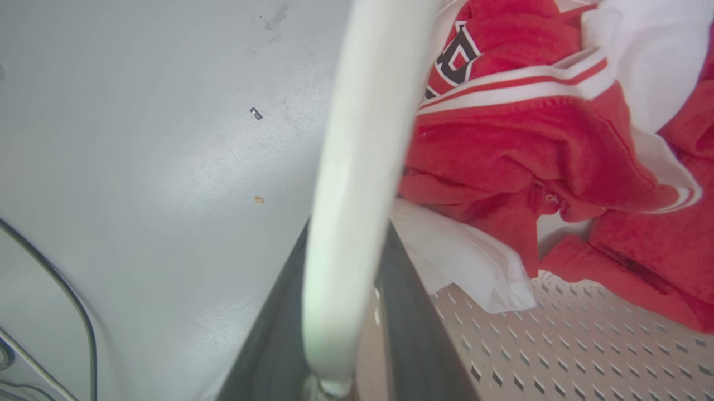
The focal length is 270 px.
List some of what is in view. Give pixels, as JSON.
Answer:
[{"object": "pale handle bar", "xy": [362, 138]}]

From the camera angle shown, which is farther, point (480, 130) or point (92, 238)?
point (92, 238)

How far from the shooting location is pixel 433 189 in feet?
0.569

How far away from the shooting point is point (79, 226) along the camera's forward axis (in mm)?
223

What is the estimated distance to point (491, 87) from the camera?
0.449 ft

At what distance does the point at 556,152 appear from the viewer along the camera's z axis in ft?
0.469

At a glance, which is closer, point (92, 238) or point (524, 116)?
point (524, 116)

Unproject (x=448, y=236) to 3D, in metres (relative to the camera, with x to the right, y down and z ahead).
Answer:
(0.061, 0.029, 0.180)

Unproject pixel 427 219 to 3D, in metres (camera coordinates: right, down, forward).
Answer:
(0.049, 0.018, 0.185)

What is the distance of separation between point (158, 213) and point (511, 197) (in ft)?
0.885

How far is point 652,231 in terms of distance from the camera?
17.3cm

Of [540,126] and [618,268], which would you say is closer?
[540,126]

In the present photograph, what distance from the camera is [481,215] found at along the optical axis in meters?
0.195

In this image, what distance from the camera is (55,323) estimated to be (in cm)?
26.1

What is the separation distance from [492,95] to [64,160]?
0.992ft

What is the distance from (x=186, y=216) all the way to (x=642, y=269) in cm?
34.5

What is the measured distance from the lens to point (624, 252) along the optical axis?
0.614 feet

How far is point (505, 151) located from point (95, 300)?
1.216 ft
